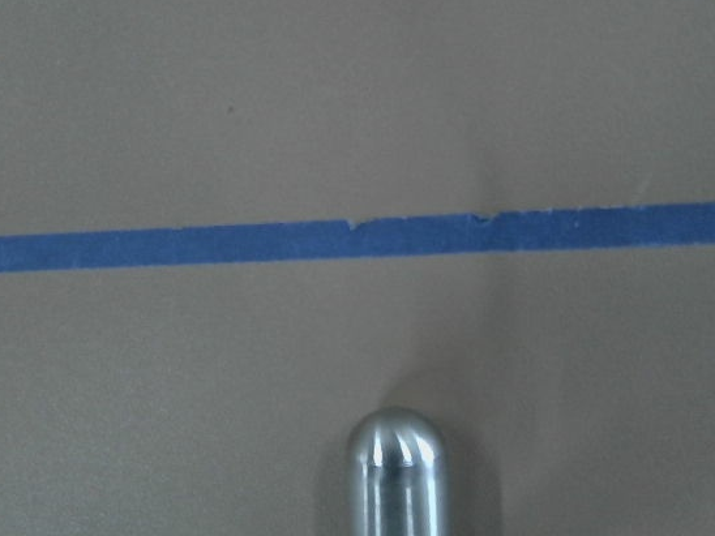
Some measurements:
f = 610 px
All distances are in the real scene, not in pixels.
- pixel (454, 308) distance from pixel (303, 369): 4.3 centimetres
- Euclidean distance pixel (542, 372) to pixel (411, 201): 5.4 centimetres
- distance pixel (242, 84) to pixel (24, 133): 6.1 centimetres
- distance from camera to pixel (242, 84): 15.3 centimetres
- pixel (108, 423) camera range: 16.9 centimetres
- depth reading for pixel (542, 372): 15.2 centimetres
